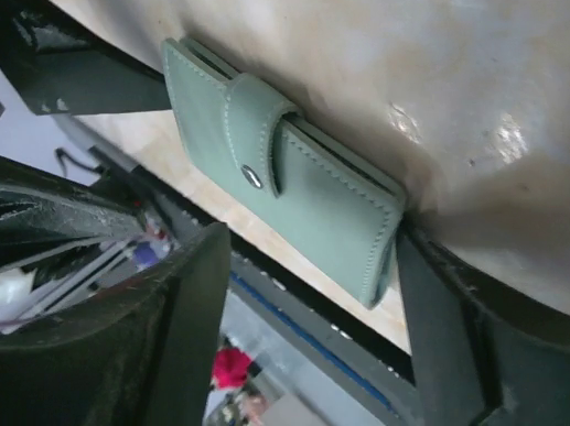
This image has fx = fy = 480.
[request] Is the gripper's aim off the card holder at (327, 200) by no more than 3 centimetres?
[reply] yep
